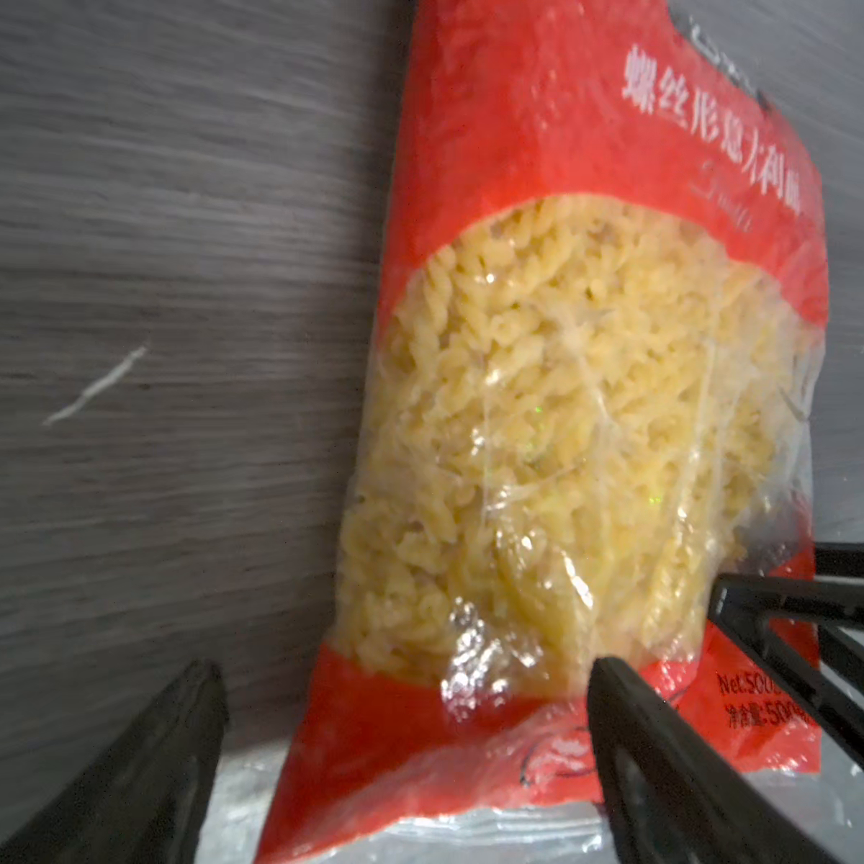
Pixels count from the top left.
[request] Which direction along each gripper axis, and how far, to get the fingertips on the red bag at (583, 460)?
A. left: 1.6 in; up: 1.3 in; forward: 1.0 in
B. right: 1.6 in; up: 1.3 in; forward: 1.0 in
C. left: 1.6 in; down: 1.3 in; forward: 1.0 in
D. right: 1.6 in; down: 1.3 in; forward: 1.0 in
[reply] B. right: 1.6 in; up: 1.3 in; forward: 1.0 in
